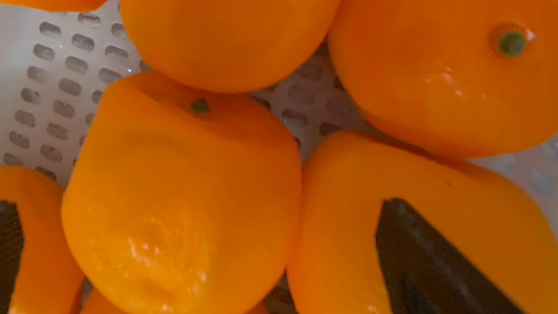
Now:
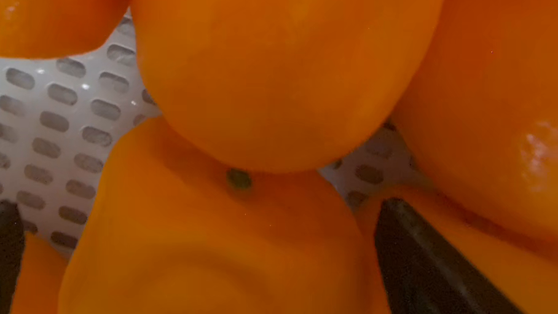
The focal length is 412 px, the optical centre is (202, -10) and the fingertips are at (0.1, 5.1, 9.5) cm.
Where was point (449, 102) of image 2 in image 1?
[358, 39]
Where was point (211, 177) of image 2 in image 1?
[178, 103]
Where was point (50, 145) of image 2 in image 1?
[67, 107]
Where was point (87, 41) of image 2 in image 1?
out of view
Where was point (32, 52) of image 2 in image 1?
[44, 3]
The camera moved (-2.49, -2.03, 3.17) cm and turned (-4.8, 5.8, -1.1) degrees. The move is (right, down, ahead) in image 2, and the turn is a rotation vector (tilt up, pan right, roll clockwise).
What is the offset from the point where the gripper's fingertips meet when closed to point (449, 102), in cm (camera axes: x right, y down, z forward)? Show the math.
Match in image 1: (358, 39)
Lens distortion: small
With the camera's turn undone = (358, 39) rotated by (4.8, -5.8, 1.1) degrees = (310, 6)
Disparity in x = 310 - 449 = -139 px
Pixels from centre = 310 - 202 = 108 px
Depth = (focal length * move right - pixels from centre * move ahead) / disparity = (412 * (-2.49) - 108 * 3.17) / (-139) = (-1025.88 - 342.36) / (-139) = -1368.24 / (-139) = 9.8 cm
Right of the camera ≈ 5.9 cm
Down from the camera ≈ 2.5 cm
From the fingertips = (right, down, depth) - fingertips = (5.9, 2.5, 9.8) - (0.1, 5.1, 9.5) = (5.8, -2.6, 0.3) cm
Between the fingers? no
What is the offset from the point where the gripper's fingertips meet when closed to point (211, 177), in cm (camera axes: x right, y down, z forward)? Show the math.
Match in image 1: (178, 103)
Lens distortion: small
With the camera's turn undone = (178, 103) rotated by (4.8, -5.8, 1.1) degrees = (135, 67)
Disparity in y = 67 - 177 = -110 px
Pixels from centre = 67 - (-10) = 77 px
Depth = (focal length * move down - pixels from centre * move ahead) / disparity = (412 * (-2.03) - 77 * 3.17) / (-110) = (-836.36 - 244.09) / (-110) = -1080.45 / (-110) = 9.8 cm
Right of the camera ≈ 0.2 cm
Down from the camera ≈ 4.2 cm
From the fingertips = (right, down, depth) - fingertips = (0.2, 4.2, 9.8) - (0.1, 5.1, 9.5) = (0.1, -0.9, 0.3) cm
Between the fingers? maybe
